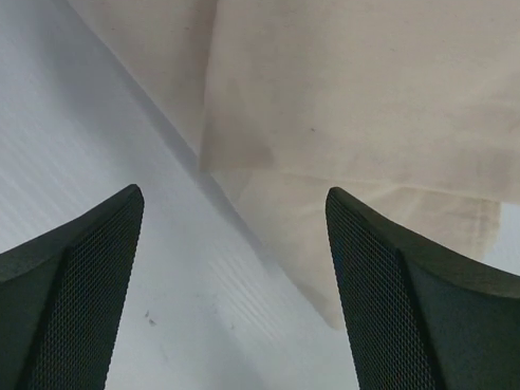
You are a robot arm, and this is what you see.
Fingertips to the cloth at x=359, y=38, what's the distance? 9.3 cm.
